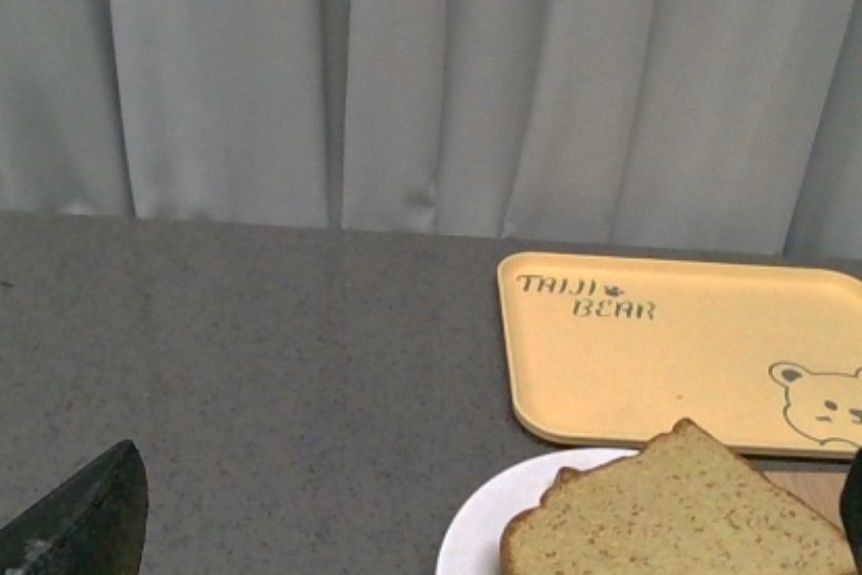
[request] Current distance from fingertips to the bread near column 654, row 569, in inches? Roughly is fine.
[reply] 11in
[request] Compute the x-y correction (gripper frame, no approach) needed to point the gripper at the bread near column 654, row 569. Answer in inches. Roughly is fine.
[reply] right: 4in, then down: 8in
